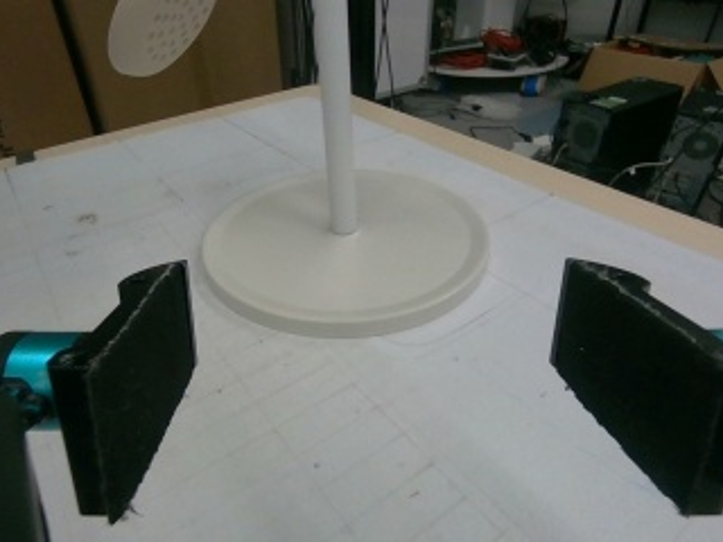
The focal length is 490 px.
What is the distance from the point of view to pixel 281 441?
230 mm

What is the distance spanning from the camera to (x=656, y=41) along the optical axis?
2794mm

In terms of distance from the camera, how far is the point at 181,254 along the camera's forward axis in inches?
14.23

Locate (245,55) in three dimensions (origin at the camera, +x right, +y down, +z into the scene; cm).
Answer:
(-49.1, -90.9, 202.7)

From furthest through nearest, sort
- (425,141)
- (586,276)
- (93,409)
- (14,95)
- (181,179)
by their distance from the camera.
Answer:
(14,95) → (425,141) → (181,179) → (586,276) → (93,409)

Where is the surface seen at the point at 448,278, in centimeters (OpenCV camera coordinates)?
(5.4, 0.5, 31.5)

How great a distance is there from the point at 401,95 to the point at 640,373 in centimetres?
328.0

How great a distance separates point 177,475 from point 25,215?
32.6 centimetres

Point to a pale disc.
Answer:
[159, 32]

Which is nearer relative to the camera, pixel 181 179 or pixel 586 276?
pixel 586 276

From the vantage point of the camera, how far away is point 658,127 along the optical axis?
1825 mm

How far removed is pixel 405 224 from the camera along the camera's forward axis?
371 millimetres

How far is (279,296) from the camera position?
301 mm

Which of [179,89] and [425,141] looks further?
[179,89]

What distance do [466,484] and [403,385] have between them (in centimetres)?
6.0

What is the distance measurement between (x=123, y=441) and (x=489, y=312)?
262 mm

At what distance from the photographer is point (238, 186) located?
0.453m

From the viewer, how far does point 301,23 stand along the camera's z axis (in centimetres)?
212.6
